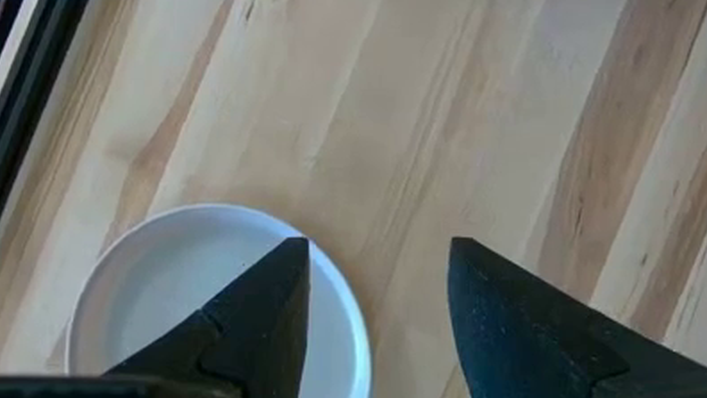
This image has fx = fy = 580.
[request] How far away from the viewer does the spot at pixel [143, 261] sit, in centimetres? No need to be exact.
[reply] 36
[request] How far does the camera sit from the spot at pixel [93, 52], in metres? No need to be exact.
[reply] 0.37
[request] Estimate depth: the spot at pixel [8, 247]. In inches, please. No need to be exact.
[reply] 15
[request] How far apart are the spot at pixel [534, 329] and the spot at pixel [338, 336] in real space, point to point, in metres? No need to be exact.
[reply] 0.29
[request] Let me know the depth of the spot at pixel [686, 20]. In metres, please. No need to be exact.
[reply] 0.33
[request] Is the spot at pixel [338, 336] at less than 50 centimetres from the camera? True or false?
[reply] true
